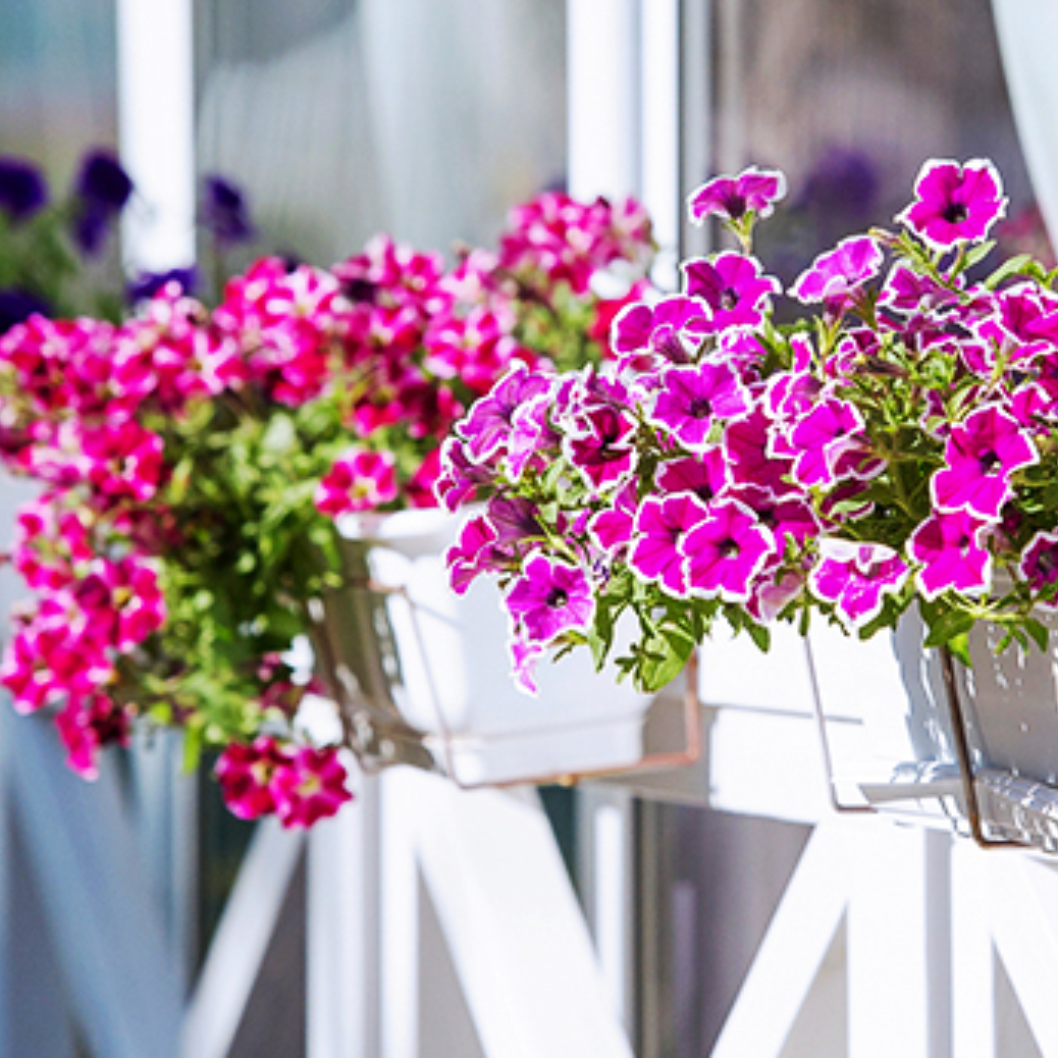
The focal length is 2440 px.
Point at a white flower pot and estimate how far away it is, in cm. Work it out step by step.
Position in the image: (469, 668)
Endpoints: (347, 567), (634, 765)
Size in the image = √((634 − 347)² + (765 − 567)²) = 349 px
True size ≈ 21.2 cm
Distance = focal length × true size / size in the image = 2440 × 21.2 / 349 = 148.2 cm
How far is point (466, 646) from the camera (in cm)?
145.8
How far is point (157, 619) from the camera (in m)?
1.569
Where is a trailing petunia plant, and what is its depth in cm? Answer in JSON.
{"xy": [1001, 417], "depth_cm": 101.1}
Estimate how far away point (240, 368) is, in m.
1.593
